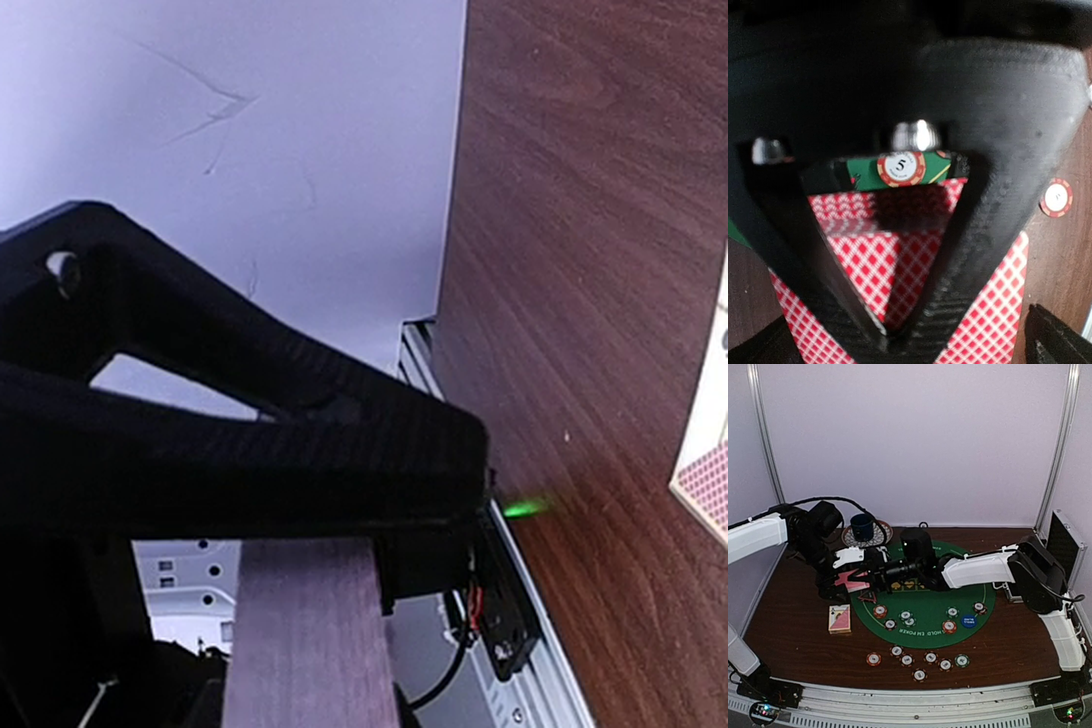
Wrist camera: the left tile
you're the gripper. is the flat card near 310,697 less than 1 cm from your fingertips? No.
